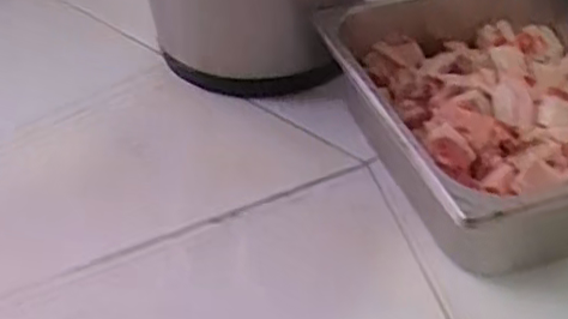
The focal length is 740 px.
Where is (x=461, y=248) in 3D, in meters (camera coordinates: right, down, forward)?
(0.137, 0.069, 0.560)

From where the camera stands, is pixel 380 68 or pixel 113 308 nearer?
pixel 113 308

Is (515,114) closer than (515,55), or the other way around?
(515,114)

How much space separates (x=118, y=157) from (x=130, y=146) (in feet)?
0.07

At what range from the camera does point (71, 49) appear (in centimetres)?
90.0

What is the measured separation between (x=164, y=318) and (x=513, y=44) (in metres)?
0.42

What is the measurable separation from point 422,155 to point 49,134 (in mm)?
462

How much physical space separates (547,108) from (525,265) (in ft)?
0.45

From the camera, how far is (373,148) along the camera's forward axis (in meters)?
0.68

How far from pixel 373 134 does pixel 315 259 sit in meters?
0.12

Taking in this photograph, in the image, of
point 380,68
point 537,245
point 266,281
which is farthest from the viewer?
point 380,68

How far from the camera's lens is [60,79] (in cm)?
87.4

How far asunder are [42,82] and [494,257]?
1.835ft

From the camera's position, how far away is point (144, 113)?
2.651ft

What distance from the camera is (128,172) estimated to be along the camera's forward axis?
0.83 m

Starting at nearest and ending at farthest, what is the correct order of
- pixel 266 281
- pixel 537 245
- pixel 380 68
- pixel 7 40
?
1. pixel 537 245
2. pixel 266 281
3. pixel 380 68
4. pixel 7 40

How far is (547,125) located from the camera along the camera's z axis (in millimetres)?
604

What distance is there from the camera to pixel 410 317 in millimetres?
689

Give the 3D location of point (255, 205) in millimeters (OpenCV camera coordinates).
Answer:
(-24, 40, 645)

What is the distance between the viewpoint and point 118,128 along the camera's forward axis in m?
0.82

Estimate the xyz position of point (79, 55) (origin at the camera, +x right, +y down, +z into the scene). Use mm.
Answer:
(-239, -122, 897)

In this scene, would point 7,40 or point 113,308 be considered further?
point 7,40

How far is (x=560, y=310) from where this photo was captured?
1.923ft
